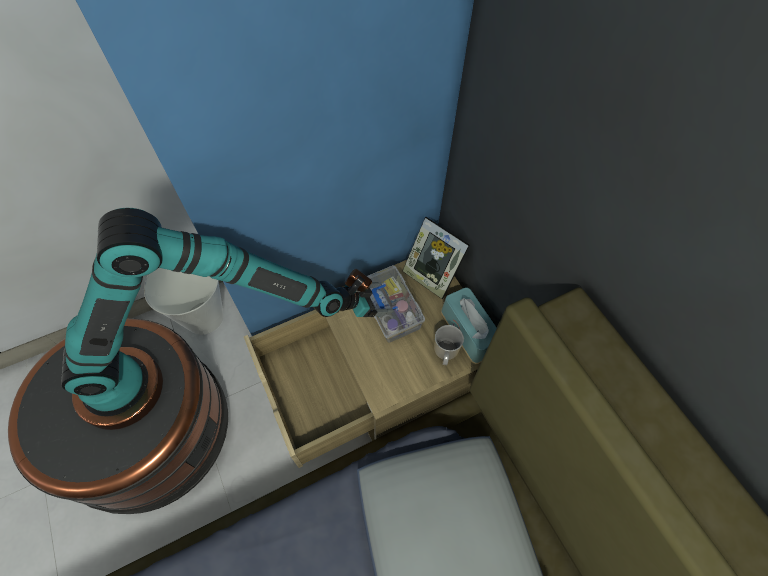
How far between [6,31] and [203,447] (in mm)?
1308

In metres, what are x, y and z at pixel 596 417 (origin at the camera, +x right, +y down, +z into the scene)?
(0.412, 0.251, 0.968)

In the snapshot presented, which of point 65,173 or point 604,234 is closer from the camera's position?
point 604,234

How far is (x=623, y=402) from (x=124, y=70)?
3.691ft

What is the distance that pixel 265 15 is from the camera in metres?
0.924

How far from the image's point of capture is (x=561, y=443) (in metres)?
1.103

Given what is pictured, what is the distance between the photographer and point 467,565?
4.022ft

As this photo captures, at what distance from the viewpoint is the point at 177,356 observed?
167.2 cm

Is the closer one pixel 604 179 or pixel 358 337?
pixel 604 179

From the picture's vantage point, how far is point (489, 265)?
1552 mm

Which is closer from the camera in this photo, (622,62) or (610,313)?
(622,62)

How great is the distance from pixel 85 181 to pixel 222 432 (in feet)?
3.220

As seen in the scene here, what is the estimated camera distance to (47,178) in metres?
1.539

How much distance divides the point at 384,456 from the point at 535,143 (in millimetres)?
959

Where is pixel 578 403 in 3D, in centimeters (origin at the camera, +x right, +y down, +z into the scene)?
(38.3, 22.8, 98.4)

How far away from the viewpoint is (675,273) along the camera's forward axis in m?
0.888

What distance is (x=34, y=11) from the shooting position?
1191 millimetres

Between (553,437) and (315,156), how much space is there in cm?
88.1

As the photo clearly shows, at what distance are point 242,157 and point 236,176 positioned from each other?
57 millimetres

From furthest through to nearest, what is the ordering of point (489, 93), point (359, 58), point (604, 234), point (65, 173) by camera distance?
point (65, 173)
point (489, 93)
point (359, 58)
point (604, 234)

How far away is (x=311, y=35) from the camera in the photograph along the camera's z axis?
99.7cm

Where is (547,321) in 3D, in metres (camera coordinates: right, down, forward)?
(0.352, 0.072, 1.076)

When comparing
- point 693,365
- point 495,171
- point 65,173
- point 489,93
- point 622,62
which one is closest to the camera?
point 622,62
